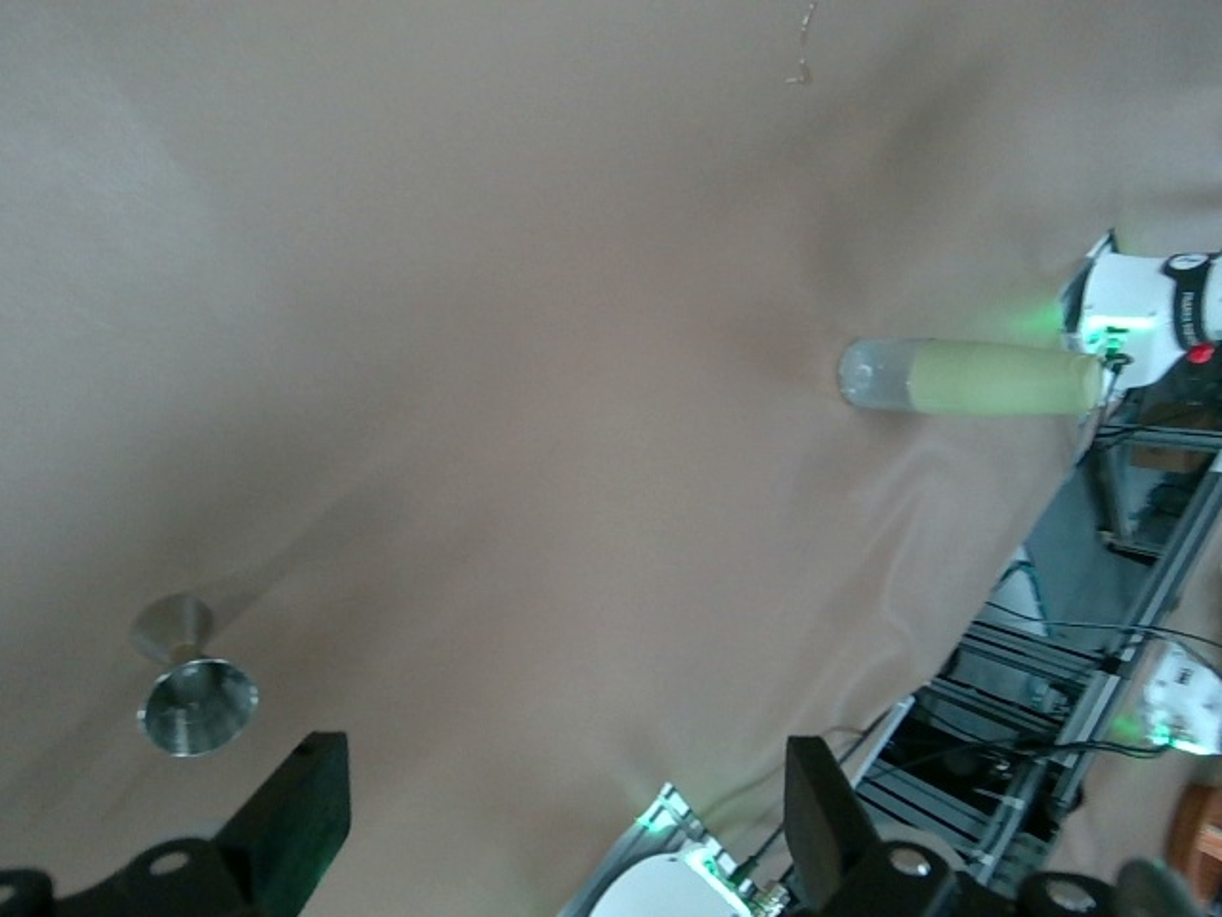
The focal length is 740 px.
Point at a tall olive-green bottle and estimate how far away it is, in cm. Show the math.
Position in the image: (972, 375)
Edges: (839, 372), (1102, 384)
Apparent span = √((1102 − 839)² + (384 − 372)²) = 263 px
Actual span ≈ 23.6 cm
Distance = focal length × actual span ÷ apparent span = 740 × 23.6 ÷ 263 = 66.4 cm
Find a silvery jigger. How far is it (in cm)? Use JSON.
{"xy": [193, 684], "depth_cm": 36.1}
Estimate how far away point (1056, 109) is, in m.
0.938
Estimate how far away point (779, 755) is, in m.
0.800
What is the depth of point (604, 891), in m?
0.677
